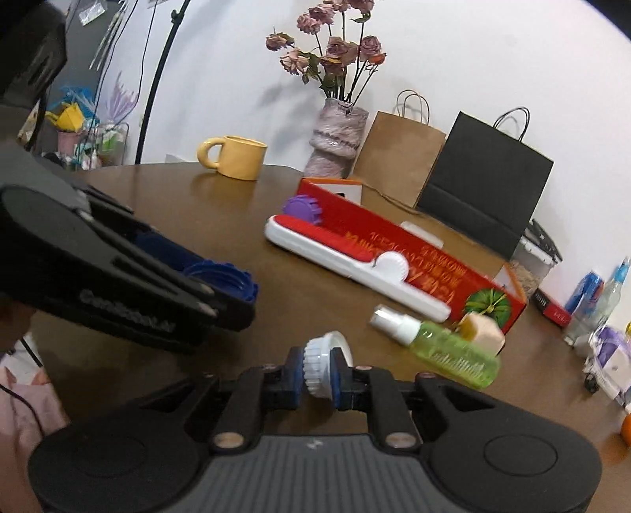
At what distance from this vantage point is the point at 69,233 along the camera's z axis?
6.6 cm

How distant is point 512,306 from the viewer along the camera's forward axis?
0.943ft

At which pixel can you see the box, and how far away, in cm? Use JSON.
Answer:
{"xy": [414, 252], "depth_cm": 33.1}

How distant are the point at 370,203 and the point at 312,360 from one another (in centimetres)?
47.6

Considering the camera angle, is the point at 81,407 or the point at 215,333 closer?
the point at 81,407

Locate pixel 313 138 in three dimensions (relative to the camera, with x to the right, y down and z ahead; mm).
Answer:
(-8, -392, 719)

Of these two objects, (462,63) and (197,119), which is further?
(197,119)

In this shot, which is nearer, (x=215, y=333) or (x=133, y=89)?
(x=215, y=333)

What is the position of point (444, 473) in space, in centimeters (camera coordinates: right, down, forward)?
(2.4, 3.6, 4.3)

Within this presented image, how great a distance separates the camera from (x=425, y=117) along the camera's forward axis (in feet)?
2.161

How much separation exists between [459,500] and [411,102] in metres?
0.859

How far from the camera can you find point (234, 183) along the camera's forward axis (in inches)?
20.42

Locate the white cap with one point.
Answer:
(321, 362)

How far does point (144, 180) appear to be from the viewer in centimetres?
39.8

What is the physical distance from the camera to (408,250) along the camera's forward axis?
0.333 m

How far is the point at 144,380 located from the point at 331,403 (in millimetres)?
115

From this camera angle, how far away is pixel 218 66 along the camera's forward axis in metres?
0.942

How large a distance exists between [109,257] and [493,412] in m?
0.115

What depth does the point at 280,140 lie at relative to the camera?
90.7 cm
